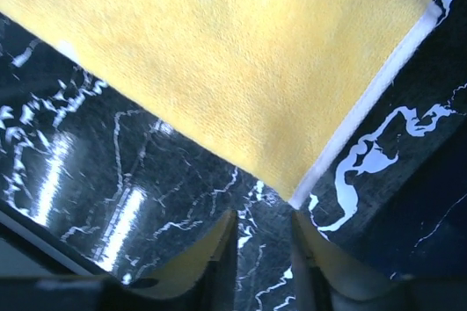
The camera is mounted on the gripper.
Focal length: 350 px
fingers to the yellow towel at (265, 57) forward along the gripper's pointing direction	6.7 cm.
